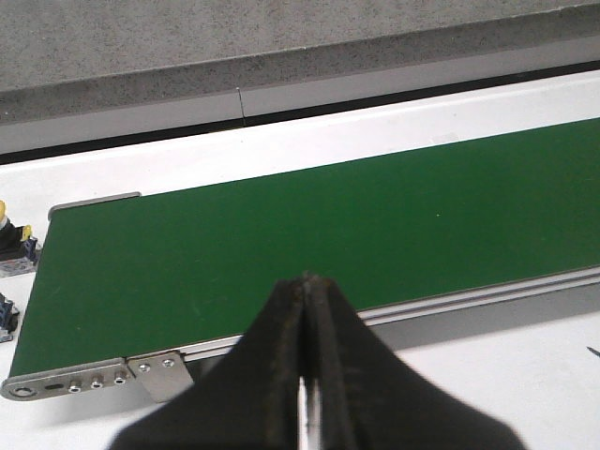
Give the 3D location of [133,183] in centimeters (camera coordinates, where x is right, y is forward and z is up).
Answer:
(-18.7, 51.6, 2.3)

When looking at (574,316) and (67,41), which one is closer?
(574,316)

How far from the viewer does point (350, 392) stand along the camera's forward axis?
0.220ft

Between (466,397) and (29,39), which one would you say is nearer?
(466,397)

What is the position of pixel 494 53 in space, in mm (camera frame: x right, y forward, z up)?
(235, 562, 182)

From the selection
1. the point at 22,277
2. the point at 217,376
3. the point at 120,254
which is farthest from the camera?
the point at 22,277

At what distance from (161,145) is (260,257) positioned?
0.274 meters

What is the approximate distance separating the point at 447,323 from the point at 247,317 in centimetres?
16.9

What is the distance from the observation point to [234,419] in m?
0.061

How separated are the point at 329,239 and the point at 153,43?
13.23 inches

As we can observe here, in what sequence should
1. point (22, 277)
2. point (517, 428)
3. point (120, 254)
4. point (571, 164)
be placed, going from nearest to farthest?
point (517, 428) < point (120, 254) < point (571, 164) < point (22, 277)

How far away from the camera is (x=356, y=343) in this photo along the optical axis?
0.081 meters

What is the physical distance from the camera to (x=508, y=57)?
572 mm

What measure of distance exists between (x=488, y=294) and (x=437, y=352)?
0.225 feet

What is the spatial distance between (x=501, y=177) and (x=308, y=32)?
27.4cm

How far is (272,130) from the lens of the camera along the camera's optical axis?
0.566 metres

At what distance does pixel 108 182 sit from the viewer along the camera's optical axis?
20.45 inches

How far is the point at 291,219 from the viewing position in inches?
14.70

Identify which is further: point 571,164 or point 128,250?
point 571,164

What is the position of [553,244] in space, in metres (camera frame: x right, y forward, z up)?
(0.184, 0.338, -0.029)

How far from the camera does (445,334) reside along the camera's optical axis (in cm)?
36.9

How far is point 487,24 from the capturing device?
1.715ft

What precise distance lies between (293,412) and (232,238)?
293mm
